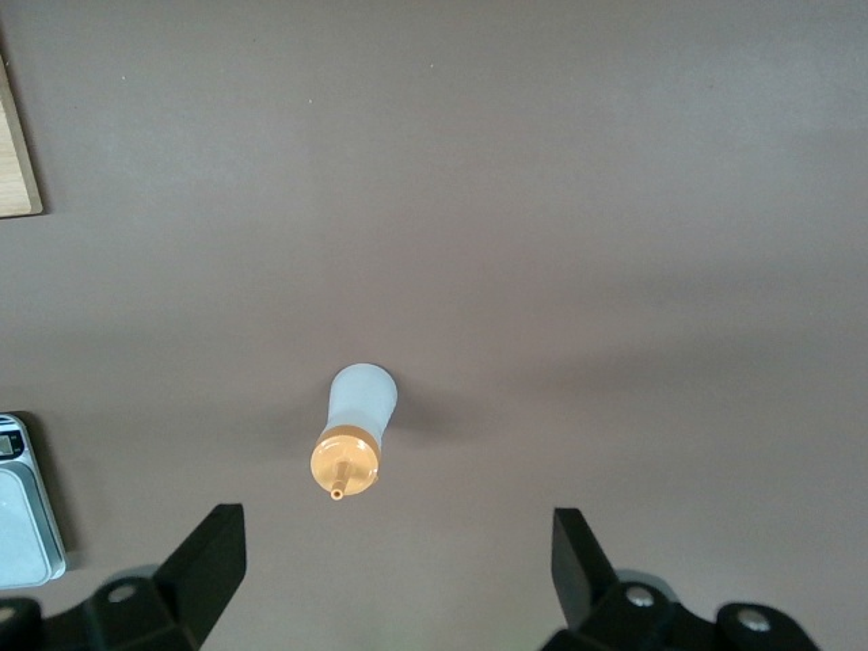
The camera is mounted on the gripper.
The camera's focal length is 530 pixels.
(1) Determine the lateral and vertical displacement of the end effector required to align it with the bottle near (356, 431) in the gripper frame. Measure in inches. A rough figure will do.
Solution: left: 2 in; down: 2 in
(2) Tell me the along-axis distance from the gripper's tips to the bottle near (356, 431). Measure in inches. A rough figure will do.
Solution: 10 in
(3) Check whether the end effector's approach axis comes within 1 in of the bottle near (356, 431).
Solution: no
